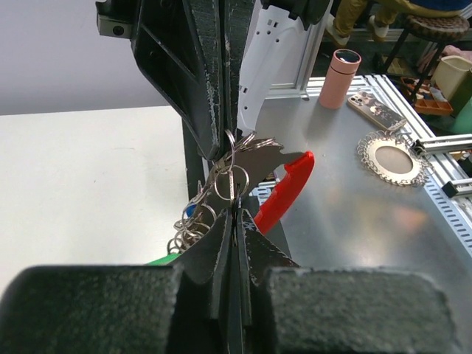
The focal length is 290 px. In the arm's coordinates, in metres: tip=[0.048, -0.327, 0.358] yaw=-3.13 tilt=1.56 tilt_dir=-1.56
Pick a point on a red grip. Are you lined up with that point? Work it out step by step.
Red grip: at (285, 192)
Where the gripper would land if lowered straight down: (219, 342)
Offset right in the picture ≈ 0.037 m
Offset up in the picture ≈ 0.040 m
Picture right, in the arm's axes = (cos(yaw), sin(yaw)) = (cos(-3.13), sin(-3.13)) = (-1.000, -0.012)
Picture up, in the arm's axes = (-sin(yaw), cos(yaw)) = (0.012, -1.000)
Move = offset right * picture right + offset up * picture up = 0.037 * (-1.000, -0.012) + 0.040 * (0.012, -1.000) = (-0.037, -0.040) m
Goal = tip + move = (0.048, -0.327) + (-0.037, -0.040) = (0.011, -0.367) m
Distance to move = sqrt((-0.037)^2 + (-0.040)^2) = 0.054 m
Lined up (within 0.02 m)? 0.054 >= 0.02, so no
